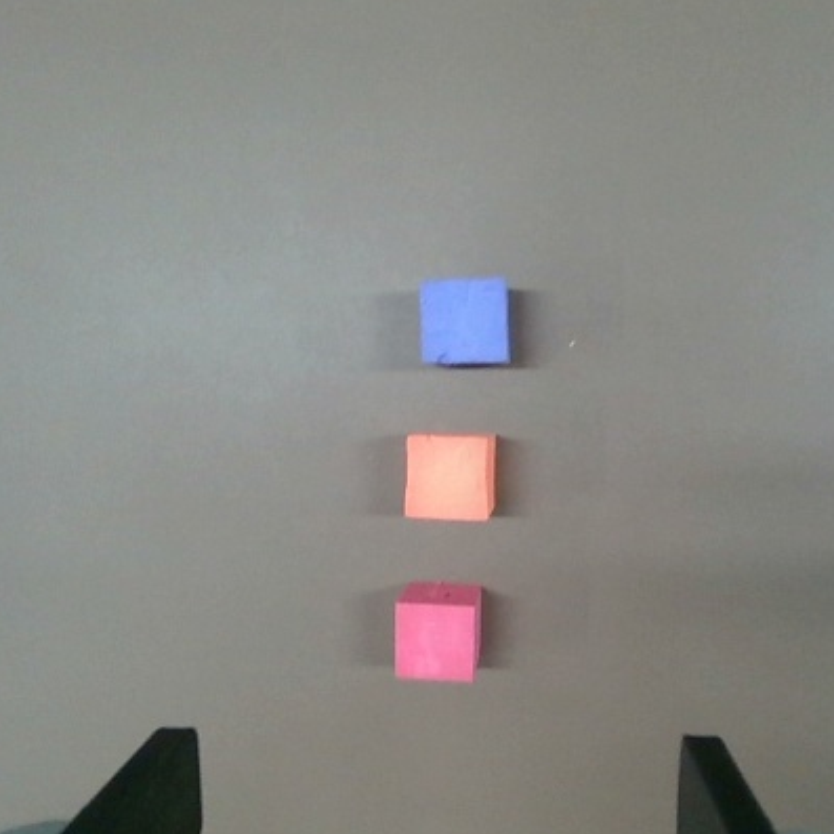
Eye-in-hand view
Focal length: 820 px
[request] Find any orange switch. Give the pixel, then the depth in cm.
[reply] No orange switch visible.
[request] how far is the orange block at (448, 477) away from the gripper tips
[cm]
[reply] About 44.0 centimetres.
